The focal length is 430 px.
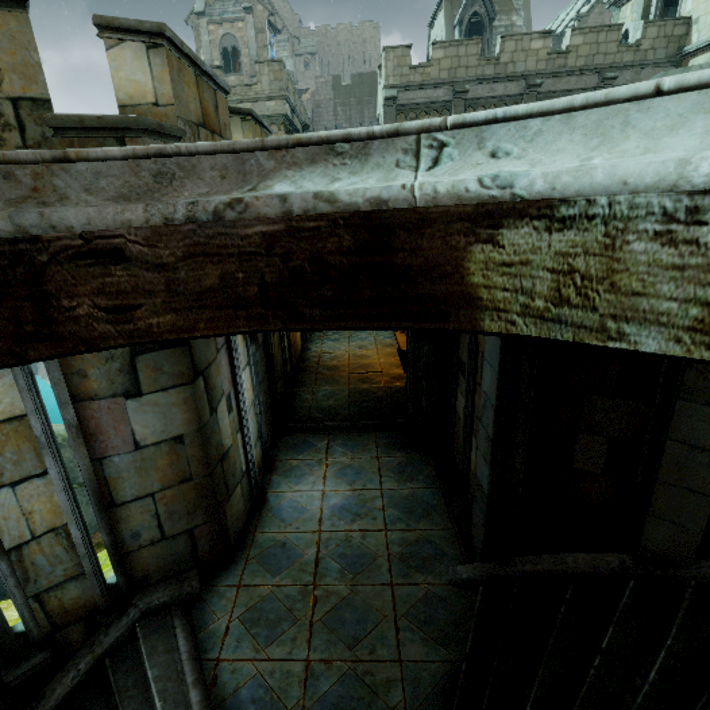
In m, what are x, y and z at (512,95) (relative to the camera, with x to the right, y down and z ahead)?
(7.12, -11.88, 21.25)

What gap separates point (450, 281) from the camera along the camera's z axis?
58.7 inches

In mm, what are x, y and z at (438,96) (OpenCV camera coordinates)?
(3728, -11877, 21098)

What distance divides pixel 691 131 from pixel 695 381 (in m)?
2.90

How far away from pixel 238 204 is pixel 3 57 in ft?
10.7

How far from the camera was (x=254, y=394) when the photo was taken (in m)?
6.81

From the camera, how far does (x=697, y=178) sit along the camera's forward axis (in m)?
1.05

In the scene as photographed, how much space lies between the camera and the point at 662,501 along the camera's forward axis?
12.1 ft

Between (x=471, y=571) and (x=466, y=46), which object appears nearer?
(x=471, y=571)

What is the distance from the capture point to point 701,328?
3.79 feet

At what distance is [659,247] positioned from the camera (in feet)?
3.82

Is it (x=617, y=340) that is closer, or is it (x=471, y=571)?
(x=617, y=340)

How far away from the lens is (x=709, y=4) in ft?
64.1

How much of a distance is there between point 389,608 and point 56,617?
3.63m

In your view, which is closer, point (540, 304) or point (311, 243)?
point (540, 304)

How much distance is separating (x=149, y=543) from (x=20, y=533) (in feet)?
4.17

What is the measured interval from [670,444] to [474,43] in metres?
22.4

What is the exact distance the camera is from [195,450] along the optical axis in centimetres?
473

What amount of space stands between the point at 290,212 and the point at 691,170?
106cm

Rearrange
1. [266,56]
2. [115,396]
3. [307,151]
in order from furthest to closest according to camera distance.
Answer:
[266,56] > [115,396] > [307,151]

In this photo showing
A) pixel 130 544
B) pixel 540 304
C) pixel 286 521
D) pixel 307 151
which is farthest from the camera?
pixel 286 521

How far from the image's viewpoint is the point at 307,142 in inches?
58.5

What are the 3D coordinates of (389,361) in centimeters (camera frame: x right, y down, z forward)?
(96, 21, 1277)
